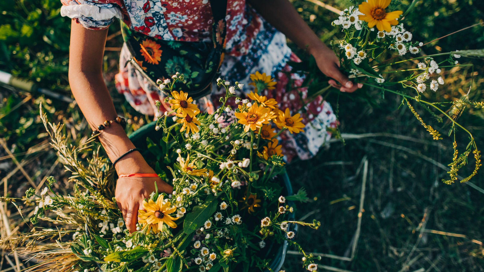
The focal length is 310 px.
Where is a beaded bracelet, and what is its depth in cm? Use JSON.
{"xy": [108, 124], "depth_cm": 52.1}
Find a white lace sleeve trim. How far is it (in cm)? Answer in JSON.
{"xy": [90, 12], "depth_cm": 47.0}
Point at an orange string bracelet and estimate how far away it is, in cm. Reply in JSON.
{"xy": [139, 175], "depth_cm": 49.0}
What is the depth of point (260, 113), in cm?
43.4
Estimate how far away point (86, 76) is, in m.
0.527
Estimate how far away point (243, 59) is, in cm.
69.7
